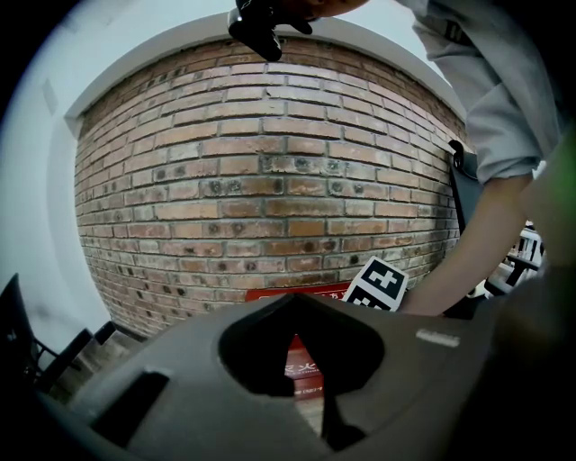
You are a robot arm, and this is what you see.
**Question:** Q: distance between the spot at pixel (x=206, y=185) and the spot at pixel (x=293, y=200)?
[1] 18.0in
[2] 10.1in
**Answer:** 2

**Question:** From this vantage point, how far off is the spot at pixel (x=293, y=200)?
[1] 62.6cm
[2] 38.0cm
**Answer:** 2

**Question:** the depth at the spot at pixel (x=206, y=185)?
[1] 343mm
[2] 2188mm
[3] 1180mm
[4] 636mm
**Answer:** 1

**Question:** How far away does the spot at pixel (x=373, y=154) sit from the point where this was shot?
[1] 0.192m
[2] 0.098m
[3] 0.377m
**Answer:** 3

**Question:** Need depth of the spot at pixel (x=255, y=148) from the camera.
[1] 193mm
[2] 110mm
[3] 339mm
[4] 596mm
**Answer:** 3

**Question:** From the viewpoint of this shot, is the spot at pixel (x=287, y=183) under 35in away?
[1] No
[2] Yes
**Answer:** 2

